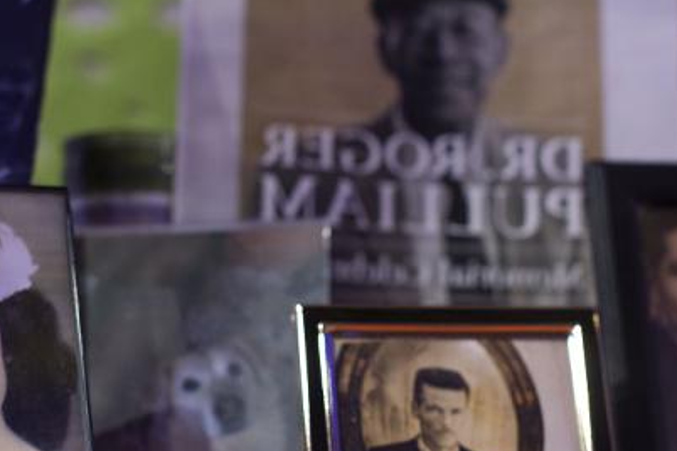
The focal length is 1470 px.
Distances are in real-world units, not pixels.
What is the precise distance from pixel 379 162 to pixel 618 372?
283 mm

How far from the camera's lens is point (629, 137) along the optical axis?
107 centimetres

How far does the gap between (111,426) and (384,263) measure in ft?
0.79

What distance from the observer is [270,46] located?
107cm

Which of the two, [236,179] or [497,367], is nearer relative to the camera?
[497,367]

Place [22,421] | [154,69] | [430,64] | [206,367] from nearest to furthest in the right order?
[22,421], [206,367], [430,64], [154,69]

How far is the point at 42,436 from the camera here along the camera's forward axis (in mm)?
732

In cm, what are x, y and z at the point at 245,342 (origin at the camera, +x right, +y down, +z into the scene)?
(-6, 7, 90)

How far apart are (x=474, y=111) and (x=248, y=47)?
169 mm

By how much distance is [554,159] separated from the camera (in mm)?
1073

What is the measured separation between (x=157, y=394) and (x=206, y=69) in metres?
0.27

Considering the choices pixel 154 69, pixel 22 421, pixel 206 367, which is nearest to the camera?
pixel 22 421

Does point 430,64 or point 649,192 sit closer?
point 649,192

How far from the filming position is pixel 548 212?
106 centimetres

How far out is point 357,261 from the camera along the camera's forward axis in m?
1.03

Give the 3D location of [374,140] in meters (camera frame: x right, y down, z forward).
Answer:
(0.03, -0.06, 1.06)

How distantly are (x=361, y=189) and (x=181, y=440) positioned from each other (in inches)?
10.0

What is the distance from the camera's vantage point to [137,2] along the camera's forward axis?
1.44m

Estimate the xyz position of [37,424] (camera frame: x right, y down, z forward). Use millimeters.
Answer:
(-149, 99, 734)

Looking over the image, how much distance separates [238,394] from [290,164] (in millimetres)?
216

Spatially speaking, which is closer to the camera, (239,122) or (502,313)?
(502,313)

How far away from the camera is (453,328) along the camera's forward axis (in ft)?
2.70

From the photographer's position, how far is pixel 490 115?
1082 mm
